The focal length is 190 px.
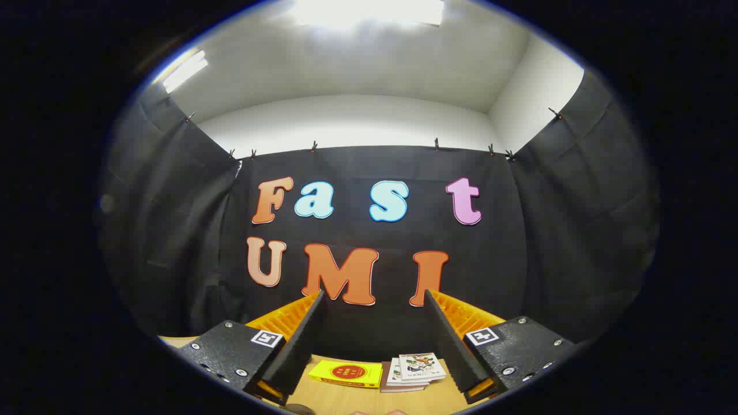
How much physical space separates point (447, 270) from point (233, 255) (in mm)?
1276

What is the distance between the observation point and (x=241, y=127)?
2.105 m

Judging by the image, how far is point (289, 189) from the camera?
3.493 ft

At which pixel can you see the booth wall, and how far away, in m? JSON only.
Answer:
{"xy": [375, 173], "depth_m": 1.017}

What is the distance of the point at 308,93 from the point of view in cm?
220.7

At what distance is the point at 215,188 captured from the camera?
100.1 cm

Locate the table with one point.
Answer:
(357, 397)

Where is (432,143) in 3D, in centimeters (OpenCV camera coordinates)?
(38.6, -54.5, 113.9)

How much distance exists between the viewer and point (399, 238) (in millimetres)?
873

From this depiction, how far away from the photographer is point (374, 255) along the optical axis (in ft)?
2.808

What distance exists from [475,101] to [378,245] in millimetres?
2934

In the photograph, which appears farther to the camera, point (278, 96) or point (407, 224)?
point (278, 96)

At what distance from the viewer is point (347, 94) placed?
2.250 m

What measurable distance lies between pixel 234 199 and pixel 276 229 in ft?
1.676

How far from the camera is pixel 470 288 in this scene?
74.9 centimetres

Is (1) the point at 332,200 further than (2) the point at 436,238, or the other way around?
(1) the point at 332,200

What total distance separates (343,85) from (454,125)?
169.6 cm

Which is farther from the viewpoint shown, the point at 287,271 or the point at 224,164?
the point at 224,164

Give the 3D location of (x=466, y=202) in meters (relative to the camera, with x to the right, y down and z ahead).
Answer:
(0.480, -0.078, 0.905)
